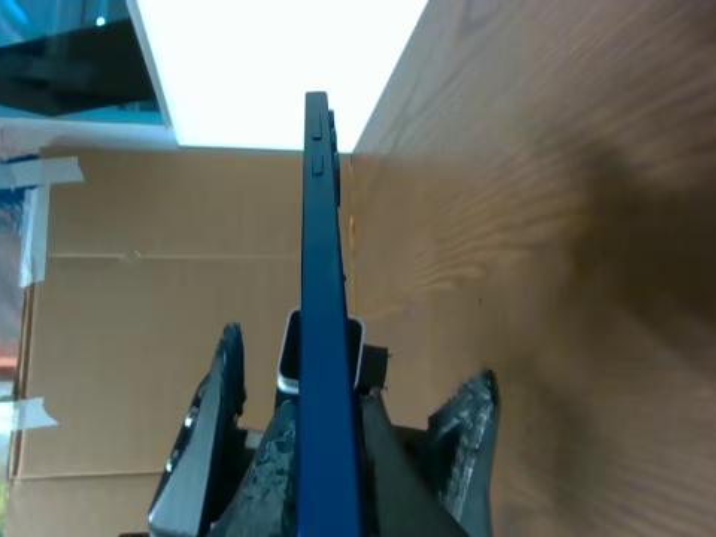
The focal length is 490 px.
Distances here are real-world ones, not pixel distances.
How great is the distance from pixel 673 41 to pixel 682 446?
20.3cm

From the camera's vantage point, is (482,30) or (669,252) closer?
(669,252)

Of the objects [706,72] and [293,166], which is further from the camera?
[293,166]

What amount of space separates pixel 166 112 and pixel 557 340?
71.6 cm

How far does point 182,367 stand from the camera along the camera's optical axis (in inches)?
32.56

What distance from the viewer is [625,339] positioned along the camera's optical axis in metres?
0.286

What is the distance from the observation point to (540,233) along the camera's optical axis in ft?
1.205

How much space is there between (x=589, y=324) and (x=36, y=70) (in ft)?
2.957

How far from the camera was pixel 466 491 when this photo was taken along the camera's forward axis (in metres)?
0.156

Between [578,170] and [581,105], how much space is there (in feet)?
0.138

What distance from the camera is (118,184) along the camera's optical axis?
860 millimetres

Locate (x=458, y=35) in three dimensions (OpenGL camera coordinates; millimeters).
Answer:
(103, 242, -509)

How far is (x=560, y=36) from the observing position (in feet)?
1.136

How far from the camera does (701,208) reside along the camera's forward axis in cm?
24.3

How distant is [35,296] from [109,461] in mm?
315

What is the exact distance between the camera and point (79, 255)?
825mm

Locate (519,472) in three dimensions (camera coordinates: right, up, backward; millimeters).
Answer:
(125, -159, -388)

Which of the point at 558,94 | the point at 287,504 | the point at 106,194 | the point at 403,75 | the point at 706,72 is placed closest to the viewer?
the point at 287,504

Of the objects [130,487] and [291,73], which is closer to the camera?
[291,73]

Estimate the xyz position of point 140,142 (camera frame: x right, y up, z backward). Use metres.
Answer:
(-0.412, 0.240, -0.883)

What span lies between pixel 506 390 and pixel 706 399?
0.591 ft

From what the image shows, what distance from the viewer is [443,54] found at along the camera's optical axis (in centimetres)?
54.8

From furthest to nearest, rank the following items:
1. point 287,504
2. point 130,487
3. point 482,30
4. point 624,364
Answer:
point 130,487 > point 482,30 > point 624,364 > point 287,504
